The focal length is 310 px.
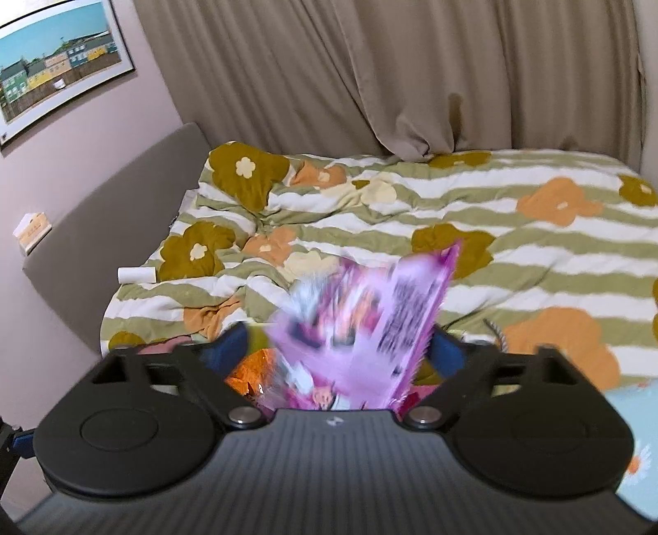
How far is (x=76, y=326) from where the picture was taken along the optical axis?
30.07 inches

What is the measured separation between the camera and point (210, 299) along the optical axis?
0.749 m

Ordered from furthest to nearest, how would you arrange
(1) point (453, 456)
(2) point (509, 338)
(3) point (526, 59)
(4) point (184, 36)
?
(4) point (184, 36)
(3) point (526, 59)
(2) point (509, 338)
(1) point (453, 456)

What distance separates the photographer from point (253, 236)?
3.359 feet

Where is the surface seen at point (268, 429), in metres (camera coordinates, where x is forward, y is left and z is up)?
(0.053, 0.013, -0.034)

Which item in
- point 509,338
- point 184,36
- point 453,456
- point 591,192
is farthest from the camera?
point 184,36

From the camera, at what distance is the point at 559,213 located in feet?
2.078

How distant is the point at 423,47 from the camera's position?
0.834 meters

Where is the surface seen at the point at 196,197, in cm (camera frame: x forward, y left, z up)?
(110.1, 53.6, 24.2)

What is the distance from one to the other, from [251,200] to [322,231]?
1.020 feet

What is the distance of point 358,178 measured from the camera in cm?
102.0

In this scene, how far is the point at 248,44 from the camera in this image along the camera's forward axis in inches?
40.36

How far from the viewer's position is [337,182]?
3.391 ft

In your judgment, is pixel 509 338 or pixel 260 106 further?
pixel 260 106

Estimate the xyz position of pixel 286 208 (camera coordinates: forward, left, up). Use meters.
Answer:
(0.996, 0.154, 0.167)

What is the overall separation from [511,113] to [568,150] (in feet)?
0.911

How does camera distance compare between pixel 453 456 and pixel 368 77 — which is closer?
pixel 453 456

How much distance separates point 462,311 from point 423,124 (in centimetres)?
77.0

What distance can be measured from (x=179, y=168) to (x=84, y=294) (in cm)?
68.9

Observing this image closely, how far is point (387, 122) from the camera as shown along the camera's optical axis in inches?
41.03

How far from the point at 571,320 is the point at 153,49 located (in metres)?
1.930

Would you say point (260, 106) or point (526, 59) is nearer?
point (526, 59)

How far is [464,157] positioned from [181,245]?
1.018m
